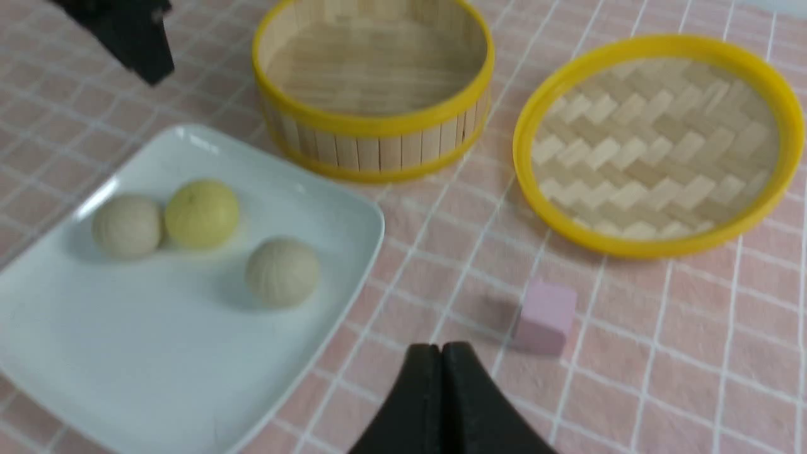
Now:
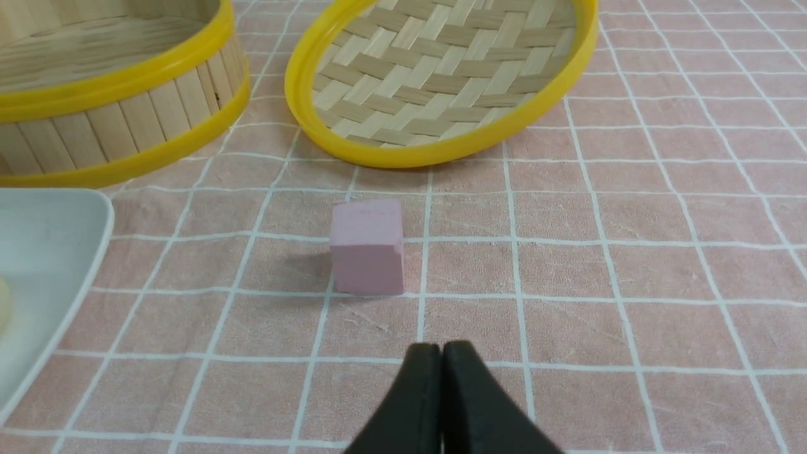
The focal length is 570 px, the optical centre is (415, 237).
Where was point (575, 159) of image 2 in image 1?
[730, 281]
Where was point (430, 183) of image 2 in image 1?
[603, 265]
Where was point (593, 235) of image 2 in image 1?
[718, 363]
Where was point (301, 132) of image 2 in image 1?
[515, 179]
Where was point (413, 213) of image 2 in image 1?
[583, 291]
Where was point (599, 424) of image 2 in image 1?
out of view
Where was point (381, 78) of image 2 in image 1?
[592, 146]
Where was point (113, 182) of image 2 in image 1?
[378, 183]
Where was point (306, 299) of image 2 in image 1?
[491, 336]
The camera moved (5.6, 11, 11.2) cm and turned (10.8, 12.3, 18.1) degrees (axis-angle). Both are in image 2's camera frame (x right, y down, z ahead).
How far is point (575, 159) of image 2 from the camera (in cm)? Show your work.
Match in image 1: (730, 281)
Lens distortion: small
With the camera's turn undone = (730, 281) rotated by (-10.8, -12.3, -18.1) degrees = (605, 306)
Shift in y = 306 - 159 = 147 px
Pixels from centre = 306 - 237 = 69 px
Depth = (focal length * move down - pixels from centre * move ahead) / shift = (570 * 11 - 69 * 11.2) / 147 = (6270 - 772.8) / 147 = 5497.2 / 147 = 37.4 cm
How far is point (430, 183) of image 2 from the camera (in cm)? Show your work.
Match in image 1: (603, 265)
Lens distortion: small
With the camera's turn undone = (603, 265) rotated by (-10.8, -12.3, -18.1) degrees = (494, 330)
Shift in y = 330 - 183 = 147 px
Pixels from centre = 330 - 237 = 93 px
Depth = (focal length * move down - pixels from centre * move ahead) / shift = (570 * 11 - 93 * 11.2) / 147 = (6270 - 1041.6) / 147 = 5228.4 / 147 = 35.6 cm
